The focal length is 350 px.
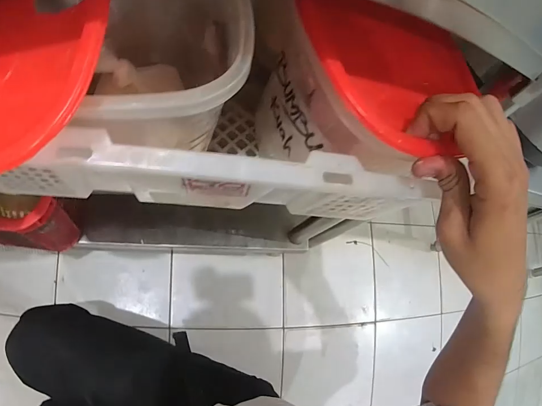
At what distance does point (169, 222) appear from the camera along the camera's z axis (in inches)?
27.68

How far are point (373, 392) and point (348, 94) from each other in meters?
0.971

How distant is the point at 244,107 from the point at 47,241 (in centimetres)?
42.7

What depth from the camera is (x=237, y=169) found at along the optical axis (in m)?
0.205

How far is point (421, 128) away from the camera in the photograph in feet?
0.673

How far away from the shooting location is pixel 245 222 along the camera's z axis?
763mm

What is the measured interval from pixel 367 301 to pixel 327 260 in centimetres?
18.3

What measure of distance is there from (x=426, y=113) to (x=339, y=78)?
0.058 metres

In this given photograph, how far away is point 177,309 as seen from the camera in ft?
2.678

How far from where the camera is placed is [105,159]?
179 millimetres

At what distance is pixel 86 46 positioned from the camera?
0.457 ft

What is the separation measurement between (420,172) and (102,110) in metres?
0.196

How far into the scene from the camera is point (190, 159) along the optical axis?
0.645 ft

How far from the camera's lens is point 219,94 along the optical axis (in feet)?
0.607

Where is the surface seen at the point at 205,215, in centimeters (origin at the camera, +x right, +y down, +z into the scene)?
(-14.1, 2.6, 73.1)

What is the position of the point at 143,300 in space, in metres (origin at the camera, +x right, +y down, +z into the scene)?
(-0.308, 0.243, 0.789)

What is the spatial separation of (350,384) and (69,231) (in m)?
0.840

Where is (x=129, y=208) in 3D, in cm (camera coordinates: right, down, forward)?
(-29.2, 0.9, 67.6)
